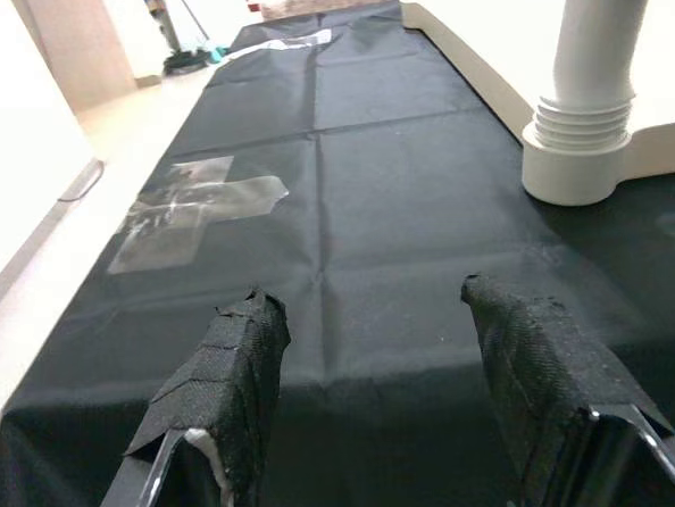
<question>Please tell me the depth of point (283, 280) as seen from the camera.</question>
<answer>25.6 centimeters</answer>
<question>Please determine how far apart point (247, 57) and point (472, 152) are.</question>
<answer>45.6 centimeters</answer>
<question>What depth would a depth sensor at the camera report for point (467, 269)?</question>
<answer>23.6 centimeters</answer>
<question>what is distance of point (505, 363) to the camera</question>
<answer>8.1 centimeters</answer>
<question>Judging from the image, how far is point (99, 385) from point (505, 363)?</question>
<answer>20.0 centimeters</answer>
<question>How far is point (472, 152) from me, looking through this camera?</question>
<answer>33.7 centimeters</answer>
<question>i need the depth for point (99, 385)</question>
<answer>21.7 centimeters</answer>
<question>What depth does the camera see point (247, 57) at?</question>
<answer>66.9 centimeters</answer>
